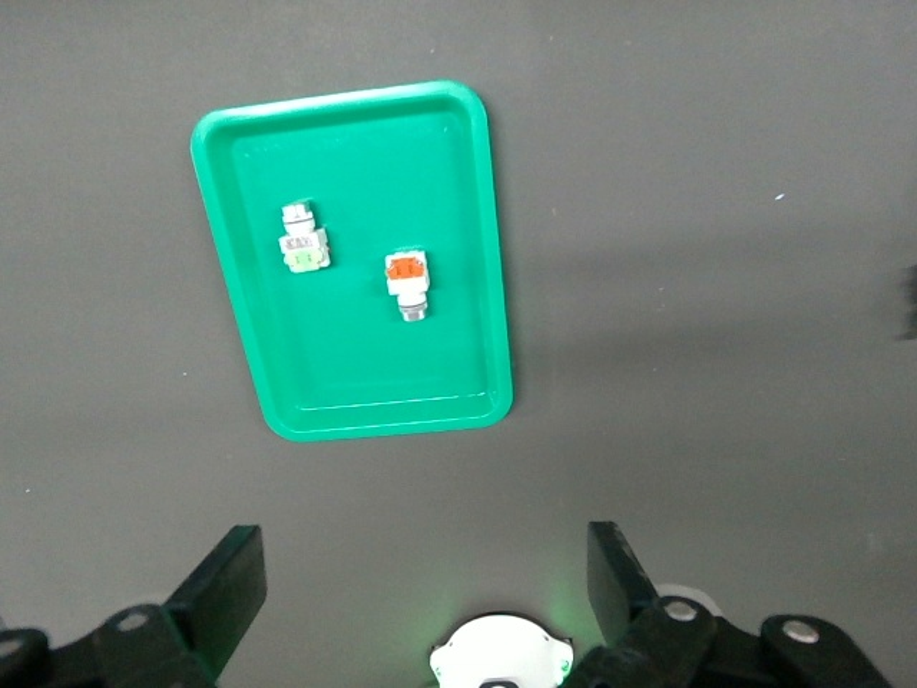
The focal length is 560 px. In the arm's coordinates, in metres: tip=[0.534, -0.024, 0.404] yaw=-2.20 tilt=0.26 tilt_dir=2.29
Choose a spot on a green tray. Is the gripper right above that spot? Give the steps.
Green tray: at (374, 373)
Where the gripper would land: (475, 273)
Offset right in the image ≈ -0.110 m
Offset up in the image ≈ -0.109 m
Image right, in the arm's axes = (cos(yaw), sin(yaw)) = (cos(-2.20), sin(-2.20)) = (-0.589, -0.808)
Image up, in the arm's axes = (-sin(yaw), cos(yaw)) = (0.808, -0.589)
Move = offset right × image right + offset up × image up = -0.110 × (-0.589, -0.808) + (-0.109) × (0.808, -0.589) = (-0.023, 0.153) m
Goal = tip + move = (0.534, -0.024) + (-0.023, 0.153) = (0.511, 0.129) m
Length of the move = √((-0.023)² + 0.153²) = 0.155 m
Lined up (within 0.02 m)? 0.155 ≥ 0.02, so no
